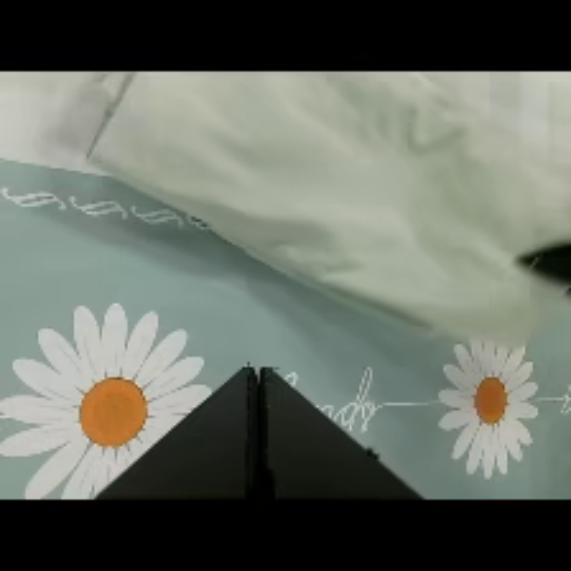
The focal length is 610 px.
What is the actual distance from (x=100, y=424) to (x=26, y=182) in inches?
5.32

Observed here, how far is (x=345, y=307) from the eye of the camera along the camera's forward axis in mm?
427

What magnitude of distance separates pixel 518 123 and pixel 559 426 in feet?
0.880

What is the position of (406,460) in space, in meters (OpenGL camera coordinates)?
(0.103, -0.121, -0.448)

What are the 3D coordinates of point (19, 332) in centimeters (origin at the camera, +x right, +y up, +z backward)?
(-12.7, -1.9, -31.5)

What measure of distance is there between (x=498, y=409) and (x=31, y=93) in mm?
414

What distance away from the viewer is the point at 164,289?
35.8 centimetres

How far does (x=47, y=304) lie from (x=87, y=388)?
5.0 cm

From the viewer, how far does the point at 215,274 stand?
14.79 inches

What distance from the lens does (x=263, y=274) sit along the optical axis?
0.393 m

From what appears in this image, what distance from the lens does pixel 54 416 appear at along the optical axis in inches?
12.67

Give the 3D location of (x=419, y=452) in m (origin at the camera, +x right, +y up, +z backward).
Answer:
(0.114, -0.117, -0.455)

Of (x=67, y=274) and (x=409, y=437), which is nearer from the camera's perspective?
(x=67, y=274)

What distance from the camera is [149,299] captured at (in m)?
0.353

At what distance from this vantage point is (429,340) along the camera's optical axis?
46.6cm

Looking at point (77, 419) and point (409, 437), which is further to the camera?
point (409, 437)

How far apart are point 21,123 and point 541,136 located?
0.436 m

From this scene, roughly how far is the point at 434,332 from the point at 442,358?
0.022 metres

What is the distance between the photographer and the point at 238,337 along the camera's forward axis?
0.382m

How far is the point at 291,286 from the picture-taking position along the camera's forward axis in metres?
0.404
